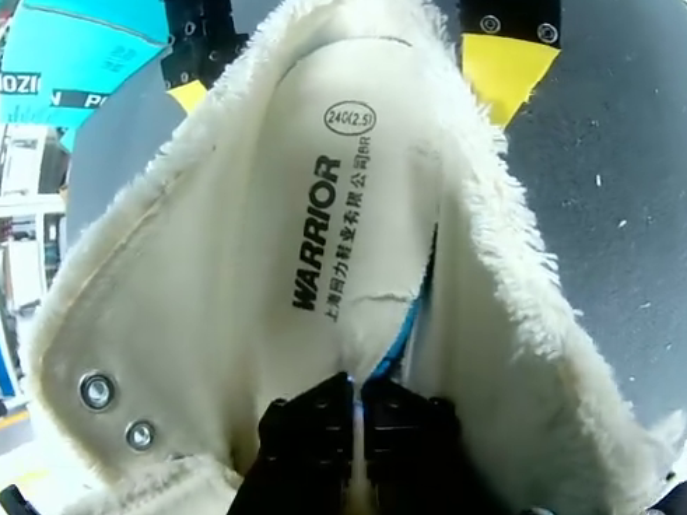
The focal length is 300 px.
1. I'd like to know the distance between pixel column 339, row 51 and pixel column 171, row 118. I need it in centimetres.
Somewhere around 13.2 cm.
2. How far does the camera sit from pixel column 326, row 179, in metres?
0.085 m or so.
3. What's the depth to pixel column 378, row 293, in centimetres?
It's about 8.6 cm away.
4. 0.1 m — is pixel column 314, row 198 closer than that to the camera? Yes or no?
yes
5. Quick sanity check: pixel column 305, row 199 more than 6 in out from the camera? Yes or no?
no
